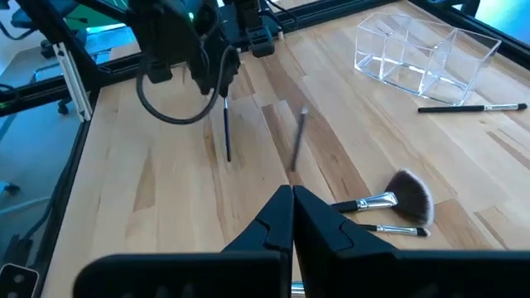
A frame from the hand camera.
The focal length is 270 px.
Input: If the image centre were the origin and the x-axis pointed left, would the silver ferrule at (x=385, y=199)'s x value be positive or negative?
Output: negative
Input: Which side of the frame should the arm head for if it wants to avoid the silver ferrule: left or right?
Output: left
